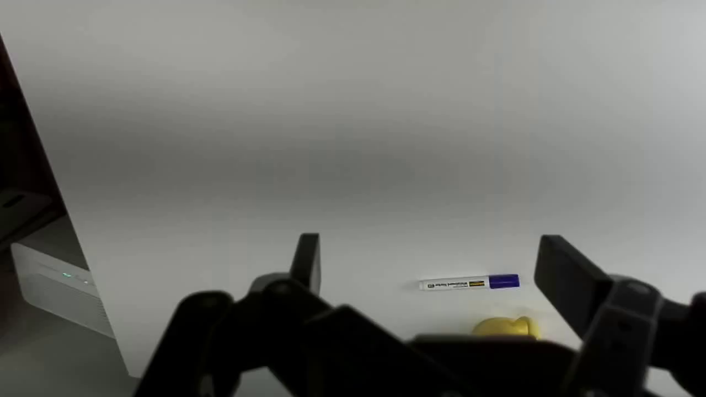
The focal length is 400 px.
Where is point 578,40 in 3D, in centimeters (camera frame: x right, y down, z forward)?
(22.3, -16.0, 40.5)

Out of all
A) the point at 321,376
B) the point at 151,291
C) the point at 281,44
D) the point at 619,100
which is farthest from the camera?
the point at 151,291

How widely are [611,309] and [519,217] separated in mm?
428

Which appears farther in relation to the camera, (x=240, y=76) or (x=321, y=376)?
(x=240, y=76)

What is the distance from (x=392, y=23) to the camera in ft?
1.438

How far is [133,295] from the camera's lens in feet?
2.460

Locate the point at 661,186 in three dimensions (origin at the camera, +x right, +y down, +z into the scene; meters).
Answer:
(0.338, -0.016, 0.447)

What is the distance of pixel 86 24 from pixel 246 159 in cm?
26.5

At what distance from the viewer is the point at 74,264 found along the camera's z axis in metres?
1.116

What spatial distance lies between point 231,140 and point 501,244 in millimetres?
384

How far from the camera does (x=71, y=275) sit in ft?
3.761

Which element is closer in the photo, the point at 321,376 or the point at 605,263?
the point at 321,376

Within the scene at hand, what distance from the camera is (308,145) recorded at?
52.6 centimetres

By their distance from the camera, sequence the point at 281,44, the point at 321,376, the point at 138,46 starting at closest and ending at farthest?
1. the point at 321,376
2. the point at 281,44
3. the point at 138,46

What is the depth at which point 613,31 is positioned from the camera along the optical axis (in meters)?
0.395

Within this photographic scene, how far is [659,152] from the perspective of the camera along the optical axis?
43.2 cm

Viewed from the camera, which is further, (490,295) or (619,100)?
(490,295)

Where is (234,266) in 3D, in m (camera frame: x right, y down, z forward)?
(-0.194, 0.105, 0.653)

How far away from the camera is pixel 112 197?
649mm

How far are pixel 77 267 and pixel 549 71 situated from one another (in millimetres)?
1234

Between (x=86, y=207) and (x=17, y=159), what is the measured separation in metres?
1.463

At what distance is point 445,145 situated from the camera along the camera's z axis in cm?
48.4

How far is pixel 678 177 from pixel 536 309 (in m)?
0.233
